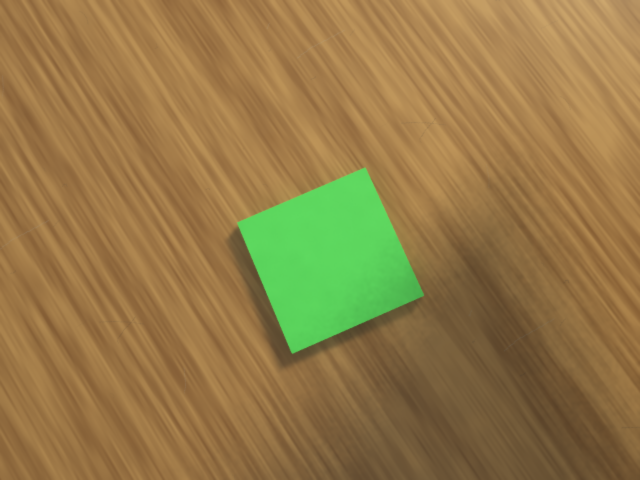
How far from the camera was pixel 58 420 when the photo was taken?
250 mm

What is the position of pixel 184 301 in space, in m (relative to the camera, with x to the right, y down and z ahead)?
(-0.060, 0.027, 0.256)

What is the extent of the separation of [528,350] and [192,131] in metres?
0.178

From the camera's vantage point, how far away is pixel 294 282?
25.1 cm

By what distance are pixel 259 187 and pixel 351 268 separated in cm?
5.6

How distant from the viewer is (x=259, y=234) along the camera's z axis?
25.4cm

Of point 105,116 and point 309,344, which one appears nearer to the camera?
point 309,344

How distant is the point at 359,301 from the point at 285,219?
48 mm

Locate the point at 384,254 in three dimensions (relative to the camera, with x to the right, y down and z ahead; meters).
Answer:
(0.028, 0.006, 0.252)

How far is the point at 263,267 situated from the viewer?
25.2 cm

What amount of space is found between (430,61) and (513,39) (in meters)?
0.040

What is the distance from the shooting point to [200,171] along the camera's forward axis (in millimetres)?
264

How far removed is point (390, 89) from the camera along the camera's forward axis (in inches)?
10.52

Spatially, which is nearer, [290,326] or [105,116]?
[290,326]

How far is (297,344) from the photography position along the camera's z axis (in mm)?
247

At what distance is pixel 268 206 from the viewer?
26.1 centimetres
